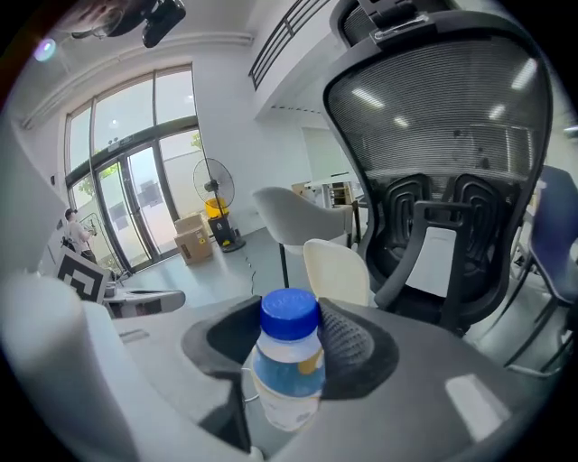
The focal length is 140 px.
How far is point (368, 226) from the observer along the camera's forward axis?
0.409 m

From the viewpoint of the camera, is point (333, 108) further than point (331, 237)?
No

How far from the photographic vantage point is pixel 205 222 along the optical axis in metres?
2.715

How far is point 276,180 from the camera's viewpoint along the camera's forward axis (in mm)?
3054

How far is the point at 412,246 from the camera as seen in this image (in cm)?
24.7

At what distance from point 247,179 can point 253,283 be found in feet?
7.348

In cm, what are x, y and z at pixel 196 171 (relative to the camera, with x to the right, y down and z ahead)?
(-195.1, -122.2, 238.2)

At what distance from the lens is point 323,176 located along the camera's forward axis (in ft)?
12.672

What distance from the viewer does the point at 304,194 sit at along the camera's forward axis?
3.312m

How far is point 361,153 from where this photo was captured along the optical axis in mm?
292

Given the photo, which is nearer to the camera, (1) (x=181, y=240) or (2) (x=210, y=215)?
(1) (x=181, y=240)

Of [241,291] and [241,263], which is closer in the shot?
[241,291]

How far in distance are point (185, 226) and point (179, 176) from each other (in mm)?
1154

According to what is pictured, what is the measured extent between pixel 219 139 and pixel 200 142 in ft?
1.752

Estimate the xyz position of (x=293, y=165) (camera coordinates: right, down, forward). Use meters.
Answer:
(0.071, -1.631, 3.225)

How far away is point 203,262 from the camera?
1.886 m

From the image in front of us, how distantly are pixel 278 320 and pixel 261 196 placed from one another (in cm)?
45.8
